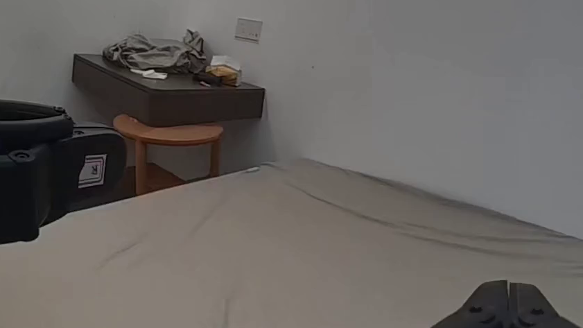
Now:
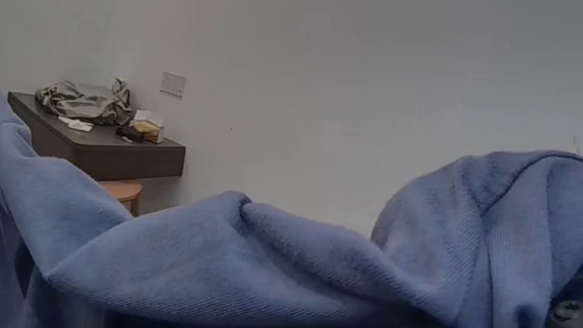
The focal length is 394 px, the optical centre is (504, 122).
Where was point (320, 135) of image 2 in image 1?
[404, 68]
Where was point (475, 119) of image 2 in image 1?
[563, 47]
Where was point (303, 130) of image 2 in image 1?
[387, 63]
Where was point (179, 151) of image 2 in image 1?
[259, 93]
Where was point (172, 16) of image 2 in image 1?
out of view
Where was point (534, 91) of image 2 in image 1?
out of view
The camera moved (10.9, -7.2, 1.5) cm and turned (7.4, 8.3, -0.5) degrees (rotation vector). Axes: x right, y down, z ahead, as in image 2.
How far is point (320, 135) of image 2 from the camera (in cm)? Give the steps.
Same point in image 1: (404, 68)
Lens distortion: too large to triangulate
Estimated depth ≈ 139.0 cm
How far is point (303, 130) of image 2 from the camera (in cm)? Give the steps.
Same point in image 1: (387, 63)
Lens distortion: too large to triangulate
Estimated depth ≈ 139.2 cm
